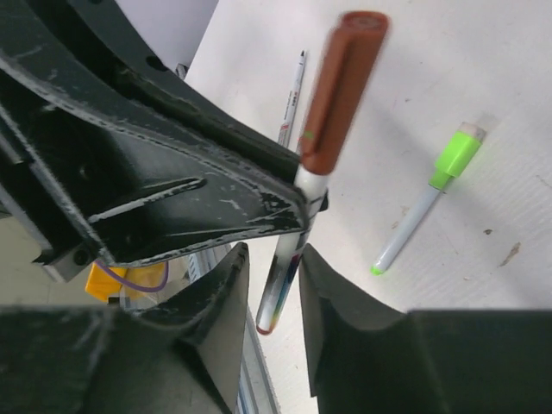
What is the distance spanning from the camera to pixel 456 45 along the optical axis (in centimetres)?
21.8

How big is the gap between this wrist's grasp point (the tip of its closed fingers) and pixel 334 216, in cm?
14.3

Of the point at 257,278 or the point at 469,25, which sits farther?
the point at 257,278

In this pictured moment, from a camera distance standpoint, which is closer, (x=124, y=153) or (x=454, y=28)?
(x=124, y=153)

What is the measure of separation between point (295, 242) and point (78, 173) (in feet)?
0.262

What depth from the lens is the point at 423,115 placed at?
23.0 centimetres

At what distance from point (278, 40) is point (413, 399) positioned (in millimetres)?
430

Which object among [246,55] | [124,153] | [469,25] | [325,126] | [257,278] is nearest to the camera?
[325,126]

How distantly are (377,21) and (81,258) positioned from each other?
128mm

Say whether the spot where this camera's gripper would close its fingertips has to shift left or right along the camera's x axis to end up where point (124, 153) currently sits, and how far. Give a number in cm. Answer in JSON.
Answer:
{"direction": "left", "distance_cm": 5.0}

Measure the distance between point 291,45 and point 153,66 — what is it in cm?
29.0

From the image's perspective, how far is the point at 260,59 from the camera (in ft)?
1.404

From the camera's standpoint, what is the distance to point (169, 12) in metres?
0.646

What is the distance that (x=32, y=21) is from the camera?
0.102 metres

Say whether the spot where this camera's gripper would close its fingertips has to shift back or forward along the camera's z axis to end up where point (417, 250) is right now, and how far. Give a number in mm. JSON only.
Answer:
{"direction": "forward", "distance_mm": 69}

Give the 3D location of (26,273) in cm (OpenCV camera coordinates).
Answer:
(-177.7, 45.7, 235.2)

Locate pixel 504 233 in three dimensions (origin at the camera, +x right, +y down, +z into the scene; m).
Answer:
(0.123, 0.013, 0.179)

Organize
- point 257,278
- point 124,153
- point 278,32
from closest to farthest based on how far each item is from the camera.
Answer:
point 124,153 < point 257,278 < point 278,32

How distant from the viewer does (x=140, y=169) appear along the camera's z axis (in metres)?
0.114

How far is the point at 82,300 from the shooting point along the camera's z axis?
2.503 meters

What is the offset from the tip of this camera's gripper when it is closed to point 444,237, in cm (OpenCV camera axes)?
(10.4, 0.0, 5.6)

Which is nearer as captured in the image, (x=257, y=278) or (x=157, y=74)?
(x=157, y=74)

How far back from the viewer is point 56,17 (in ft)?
0.386

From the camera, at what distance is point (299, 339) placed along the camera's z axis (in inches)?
11.51

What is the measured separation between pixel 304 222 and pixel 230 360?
4.5 cm

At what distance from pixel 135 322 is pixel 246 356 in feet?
1.150

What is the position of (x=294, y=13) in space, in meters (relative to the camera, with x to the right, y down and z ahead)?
(0.020, -0.224, 0.381)
